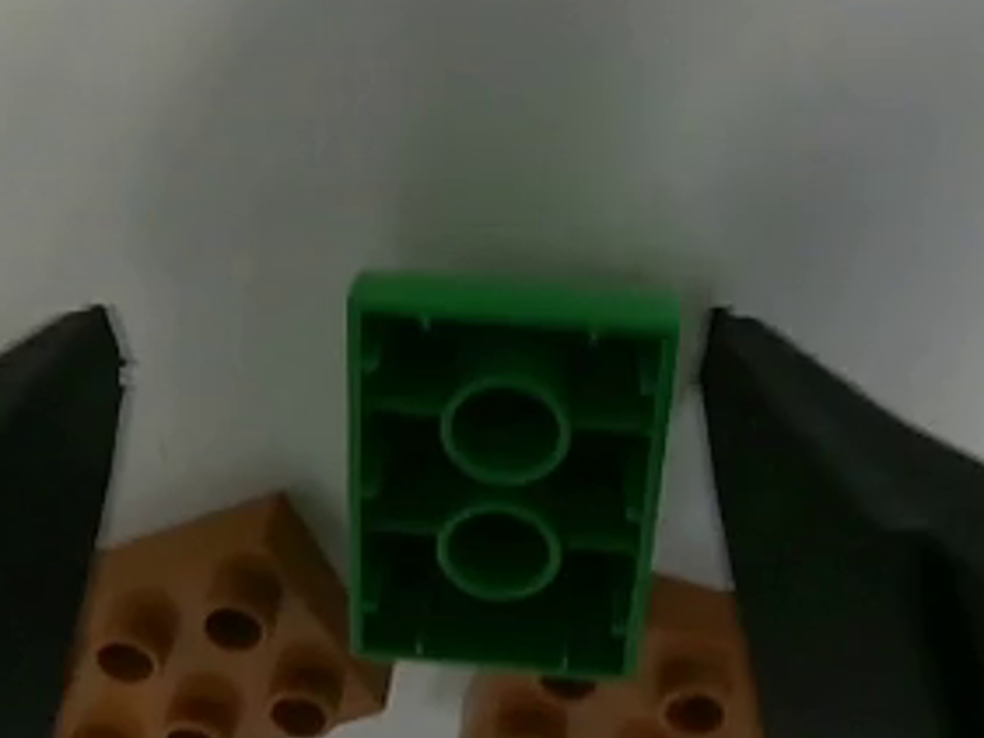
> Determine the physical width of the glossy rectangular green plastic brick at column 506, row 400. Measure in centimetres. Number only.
3
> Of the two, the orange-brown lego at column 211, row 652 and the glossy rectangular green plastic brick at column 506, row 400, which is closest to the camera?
glossy rectangular green plastic brick
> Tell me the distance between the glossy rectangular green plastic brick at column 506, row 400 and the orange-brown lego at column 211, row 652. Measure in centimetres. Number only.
6
